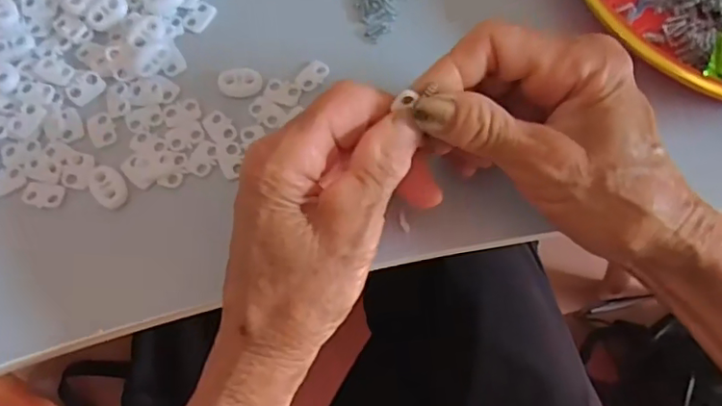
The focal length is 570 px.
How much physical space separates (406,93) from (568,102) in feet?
0.207

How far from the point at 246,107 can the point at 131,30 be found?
0.235ft

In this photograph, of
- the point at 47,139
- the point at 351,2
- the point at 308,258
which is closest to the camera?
the point at 308,258

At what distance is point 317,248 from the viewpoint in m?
0.205

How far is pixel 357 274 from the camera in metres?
0.212

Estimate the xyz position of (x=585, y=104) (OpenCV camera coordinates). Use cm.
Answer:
(8.6, -3.8, 21.8)

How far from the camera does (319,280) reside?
205 millimetres

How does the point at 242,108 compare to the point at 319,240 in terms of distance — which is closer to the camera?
the point at 319,240

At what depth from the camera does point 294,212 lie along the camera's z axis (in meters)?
0.208

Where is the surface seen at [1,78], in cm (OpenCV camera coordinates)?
(-17.9, -6.2, 28.5)

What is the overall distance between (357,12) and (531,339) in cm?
24.7

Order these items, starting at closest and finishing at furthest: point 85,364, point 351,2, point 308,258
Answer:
1. point 308,258
2. point 351,2
3. point 85,364

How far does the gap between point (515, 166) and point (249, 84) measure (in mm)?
144

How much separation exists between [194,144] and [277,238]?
103 millimetres

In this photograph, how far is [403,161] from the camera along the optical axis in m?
0.221

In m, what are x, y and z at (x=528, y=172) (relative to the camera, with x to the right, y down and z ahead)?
(0.064, -0.012, 0.218)

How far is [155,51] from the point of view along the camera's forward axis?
28.6cm

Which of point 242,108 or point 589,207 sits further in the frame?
point 242,108

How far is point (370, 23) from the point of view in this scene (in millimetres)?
304

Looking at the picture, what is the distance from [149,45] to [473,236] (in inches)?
7.31

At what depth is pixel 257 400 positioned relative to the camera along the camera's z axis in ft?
0.702

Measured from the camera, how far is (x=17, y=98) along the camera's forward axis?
284 mm

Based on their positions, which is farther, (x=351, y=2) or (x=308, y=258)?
(x=351, y=2)
